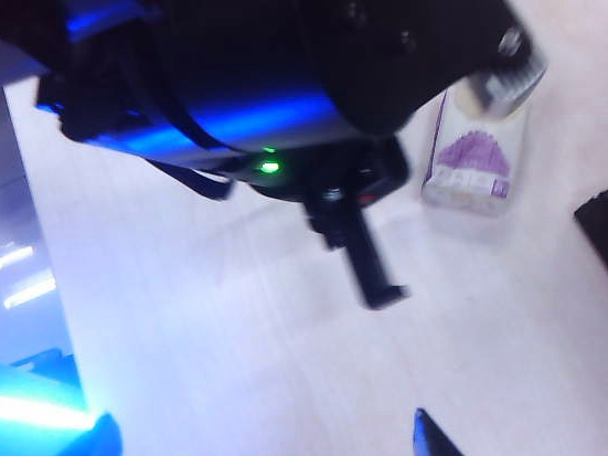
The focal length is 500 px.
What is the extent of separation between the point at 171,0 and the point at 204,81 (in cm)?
1.7

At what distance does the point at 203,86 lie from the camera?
0.113m

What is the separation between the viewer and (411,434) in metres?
0.282

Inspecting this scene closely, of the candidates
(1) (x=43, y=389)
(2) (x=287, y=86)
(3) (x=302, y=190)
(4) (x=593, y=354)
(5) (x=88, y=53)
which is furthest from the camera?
(1) (x=43, y=389)

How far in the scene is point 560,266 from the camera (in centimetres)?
30.7

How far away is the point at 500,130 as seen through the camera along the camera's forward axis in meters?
0.311

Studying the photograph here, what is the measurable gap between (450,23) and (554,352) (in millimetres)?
209

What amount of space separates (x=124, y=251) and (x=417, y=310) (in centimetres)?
19.5

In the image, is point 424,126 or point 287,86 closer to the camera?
point 287,86

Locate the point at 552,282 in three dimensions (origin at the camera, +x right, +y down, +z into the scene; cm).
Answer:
(15.2, 3.3, 30.4)

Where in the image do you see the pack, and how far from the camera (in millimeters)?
(476, 162), 306 millimeters

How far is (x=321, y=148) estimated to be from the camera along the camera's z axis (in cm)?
20.2

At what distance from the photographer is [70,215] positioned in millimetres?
350

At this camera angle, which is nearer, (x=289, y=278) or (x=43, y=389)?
(x=289, y=278)

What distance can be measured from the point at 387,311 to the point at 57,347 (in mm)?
942

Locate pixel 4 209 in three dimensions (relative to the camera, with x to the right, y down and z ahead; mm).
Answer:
(-698, -44, 1199)

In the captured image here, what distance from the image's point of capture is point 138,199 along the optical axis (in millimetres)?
350

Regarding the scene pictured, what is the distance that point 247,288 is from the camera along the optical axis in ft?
1.052
